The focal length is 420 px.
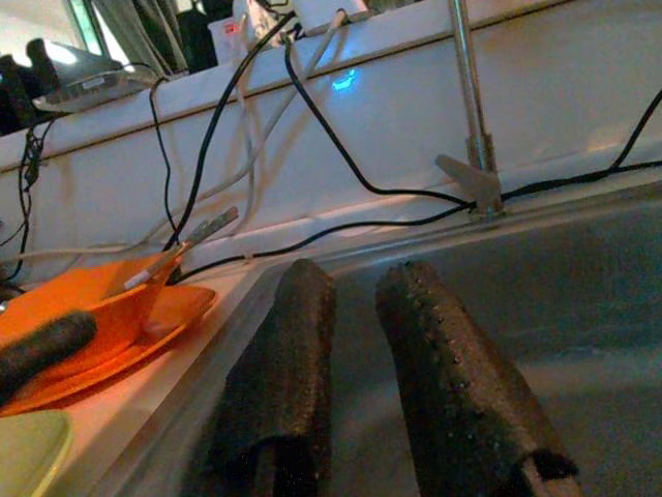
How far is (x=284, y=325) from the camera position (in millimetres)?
73

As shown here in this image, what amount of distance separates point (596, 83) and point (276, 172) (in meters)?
0.366

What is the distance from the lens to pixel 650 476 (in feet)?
1.060

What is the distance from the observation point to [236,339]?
32.8 centimetres

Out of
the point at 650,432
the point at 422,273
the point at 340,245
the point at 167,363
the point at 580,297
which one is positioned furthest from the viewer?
the point at 340,245

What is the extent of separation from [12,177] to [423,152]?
536mm

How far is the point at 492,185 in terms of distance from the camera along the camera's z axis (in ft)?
1.335

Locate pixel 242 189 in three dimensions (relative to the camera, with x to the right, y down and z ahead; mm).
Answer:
(-106, -67, 506)

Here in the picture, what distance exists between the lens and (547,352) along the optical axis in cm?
42.5

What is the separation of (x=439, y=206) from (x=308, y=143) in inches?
6.62

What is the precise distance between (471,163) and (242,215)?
0.907ft

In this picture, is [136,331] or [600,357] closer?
[136,331]

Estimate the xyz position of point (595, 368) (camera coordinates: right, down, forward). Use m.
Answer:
(0.267, 0.124, 0.413)

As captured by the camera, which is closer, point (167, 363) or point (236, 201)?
point (167, 363)

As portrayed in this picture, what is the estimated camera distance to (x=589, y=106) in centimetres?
45.1

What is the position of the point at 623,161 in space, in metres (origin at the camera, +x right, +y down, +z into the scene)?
(0.325, -0.093, 0.454)

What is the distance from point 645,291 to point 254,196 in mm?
425

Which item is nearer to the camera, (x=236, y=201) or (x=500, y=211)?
(x=500, y=211)

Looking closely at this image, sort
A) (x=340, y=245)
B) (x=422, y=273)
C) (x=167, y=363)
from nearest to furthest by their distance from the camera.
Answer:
(x=422, y=273), (x=167, y=363), (x=340, y=245)

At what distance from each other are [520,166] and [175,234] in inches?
16.34

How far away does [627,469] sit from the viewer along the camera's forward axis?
33.2cm

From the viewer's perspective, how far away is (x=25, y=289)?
0.569 m

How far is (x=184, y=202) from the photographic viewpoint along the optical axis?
1.685 ft
